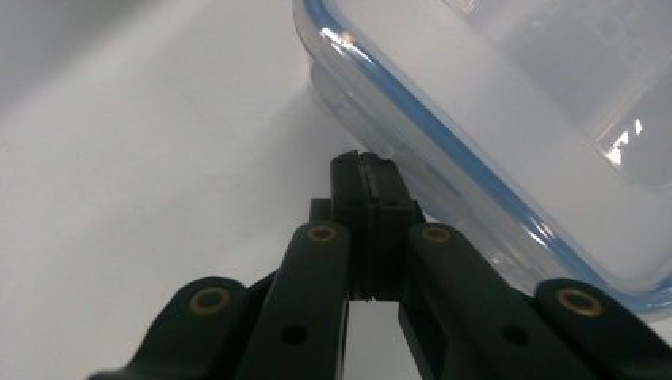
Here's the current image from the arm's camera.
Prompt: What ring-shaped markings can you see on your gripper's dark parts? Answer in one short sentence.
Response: There are small brass-coloured rings at the joints.

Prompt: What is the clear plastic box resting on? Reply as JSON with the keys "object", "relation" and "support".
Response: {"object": "clear plastic box", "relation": "on", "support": "white surface"}

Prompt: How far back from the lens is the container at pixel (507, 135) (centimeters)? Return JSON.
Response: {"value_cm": 15.0}

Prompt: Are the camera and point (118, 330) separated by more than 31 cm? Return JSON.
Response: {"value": false}

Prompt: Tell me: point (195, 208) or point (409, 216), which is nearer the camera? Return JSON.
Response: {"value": "point (409, 216)"}

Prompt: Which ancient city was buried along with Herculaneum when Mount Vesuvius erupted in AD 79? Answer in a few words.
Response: Pompeii

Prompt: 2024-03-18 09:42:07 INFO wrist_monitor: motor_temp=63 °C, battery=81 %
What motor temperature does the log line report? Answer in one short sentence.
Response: The log reports a motor temperature of 63 °C.

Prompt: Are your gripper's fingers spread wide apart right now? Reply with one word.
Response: No

